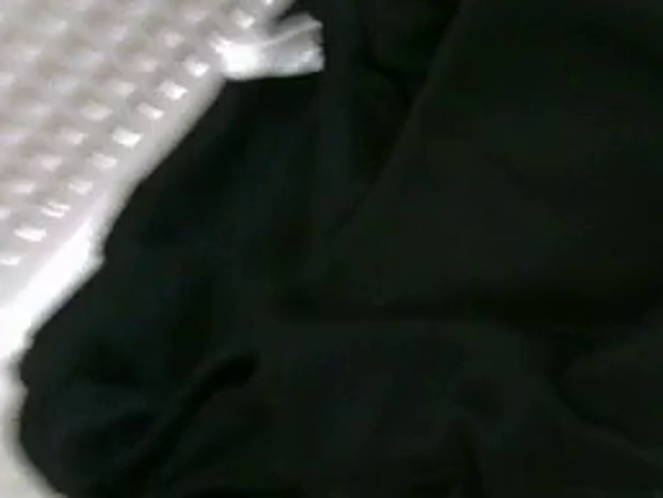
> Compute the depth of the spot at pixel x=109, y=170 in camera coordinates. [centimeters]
Roughly 33.4 centimeters
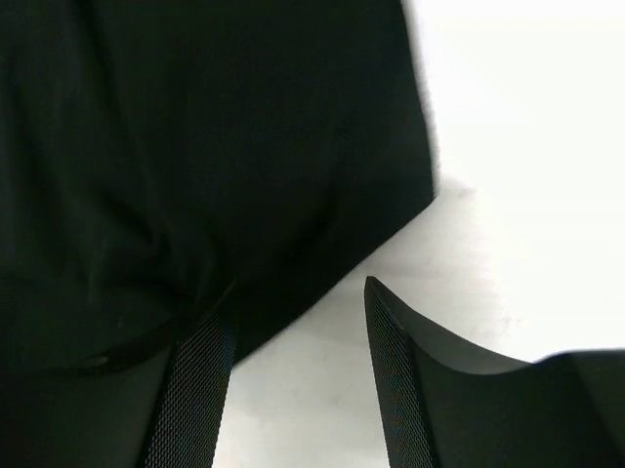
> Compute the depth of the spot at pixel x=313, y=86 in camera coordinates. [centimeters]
Roughly 14.3 centimeters
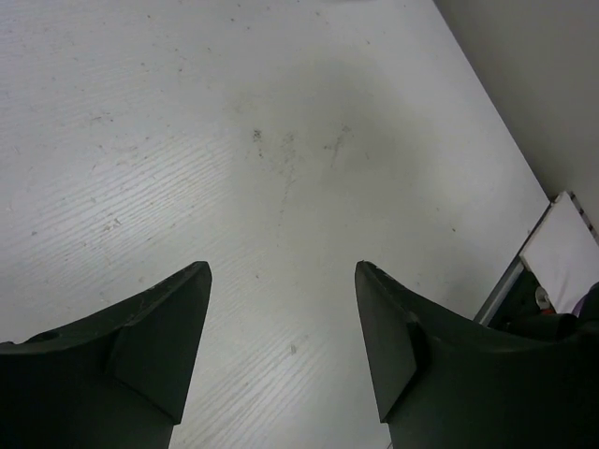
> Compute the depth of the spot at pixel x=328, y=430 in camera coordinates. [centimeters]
Roughly 27.1 centimeters
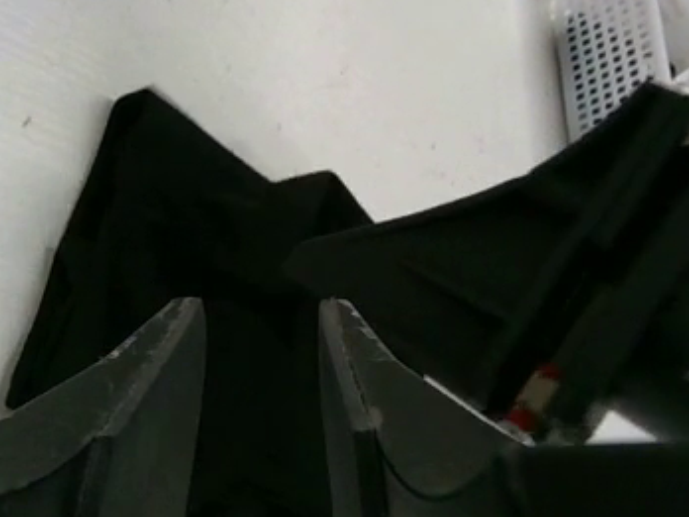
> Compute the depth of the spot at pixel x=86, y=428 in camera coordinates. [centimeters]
Roughly 8.3 centimeters
